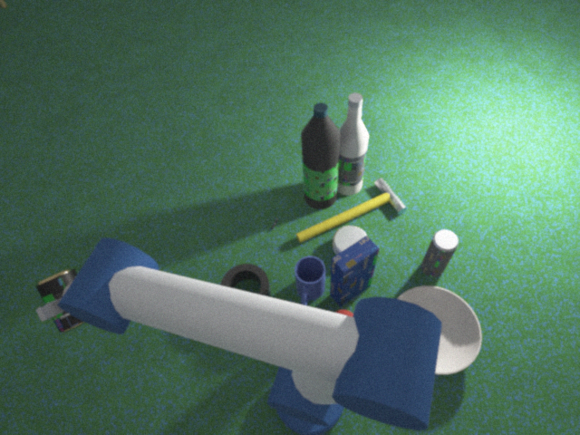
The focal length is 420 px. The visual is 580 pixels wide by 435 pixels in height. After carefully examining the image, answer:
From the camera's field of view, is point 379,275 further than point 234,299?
Yes

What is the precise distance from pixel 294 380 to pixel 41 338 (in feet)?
2.118

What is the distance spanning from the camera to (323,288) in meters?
0.959

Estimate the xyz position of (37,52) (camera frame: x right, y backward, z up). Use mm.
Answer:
(-959, -1584, 628)

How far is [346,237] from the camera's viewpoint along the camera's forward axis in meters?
1.011

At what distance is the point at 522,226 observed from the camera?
1.040 metres

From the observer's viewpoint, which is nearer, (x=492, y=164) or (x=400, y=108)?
(x=492, y=164)

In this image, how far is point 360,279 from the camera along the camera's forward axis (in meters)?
0.893

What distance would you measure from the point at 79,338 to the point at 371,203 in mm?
766

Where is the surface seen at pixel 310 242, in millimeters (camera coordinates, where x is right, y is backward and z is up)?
(51, -1051, -63)

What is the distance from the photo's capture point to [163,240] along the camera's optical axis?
1.081 m

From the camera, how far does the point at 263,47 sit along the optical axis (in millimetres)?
1513

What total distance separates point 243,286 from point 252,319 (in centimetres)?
47.4

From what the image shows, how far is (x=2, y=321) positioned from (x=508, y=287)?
118.3 centimetres

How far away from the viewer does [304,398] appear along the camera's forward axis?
0.647 meters

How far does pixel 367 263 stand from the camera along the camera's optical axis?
0.845 meters

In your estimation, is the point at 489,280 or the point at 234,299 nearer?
the point at 234,299
